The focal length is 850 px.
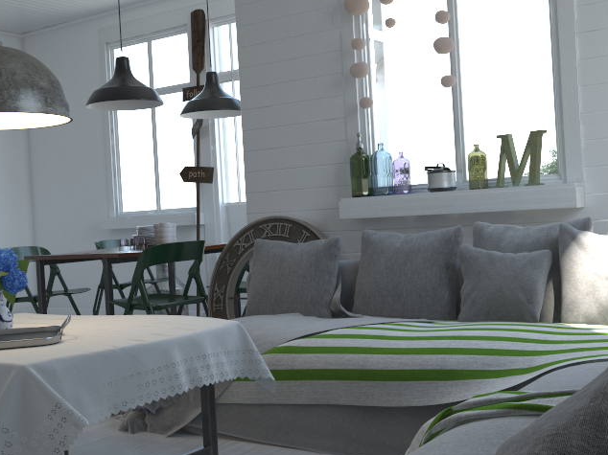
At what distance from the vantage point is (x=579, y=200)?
468 centimetres

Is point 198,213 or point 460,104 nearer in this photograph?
point 460,104

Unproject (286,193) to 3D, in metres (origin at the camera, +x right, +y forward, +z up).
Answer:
(-0.12, 5.86, 0.23)

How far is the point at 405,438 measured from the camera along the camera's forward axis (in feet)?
12.5

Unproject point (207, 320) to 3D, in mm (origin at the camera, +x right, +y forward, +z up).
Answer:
(-408, 3584, -393)

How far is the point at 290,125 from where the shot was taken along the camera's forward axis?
5.82 metres

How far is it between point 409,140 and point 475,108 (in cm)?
47

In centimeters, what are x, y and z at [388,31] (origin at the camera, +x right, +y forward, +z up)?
(54, 546, 126)

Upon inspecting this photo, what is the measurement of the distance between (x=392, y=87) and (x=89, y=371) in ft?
10.6

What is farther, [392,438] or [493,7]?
[493,7]

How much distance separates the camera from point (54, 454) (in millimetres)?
2719

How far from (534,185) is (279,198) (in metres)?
1.82

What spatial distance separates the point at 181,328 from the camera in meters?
3.38

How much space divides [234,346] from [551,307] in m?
1.70

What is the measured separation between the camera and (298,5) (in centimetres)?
574

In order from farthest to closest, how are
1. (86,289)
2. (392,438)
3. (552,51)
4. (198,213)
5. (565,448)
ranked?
(198,213), (86,289), (552,51), (392,438), (565,448)

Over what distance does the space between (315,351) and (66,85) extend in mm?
7351

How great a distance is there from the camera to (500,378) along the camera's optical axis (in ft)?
11.7

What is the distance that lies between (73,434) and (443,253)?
259cm

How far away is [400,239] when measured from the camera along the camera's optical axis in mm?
4914

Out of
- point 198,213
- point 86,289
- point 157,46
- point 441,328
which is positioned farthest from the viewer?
point 157,46

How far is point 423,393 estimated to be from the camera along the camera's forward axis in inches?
147

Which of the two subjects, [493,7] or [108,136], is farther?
[108,136]
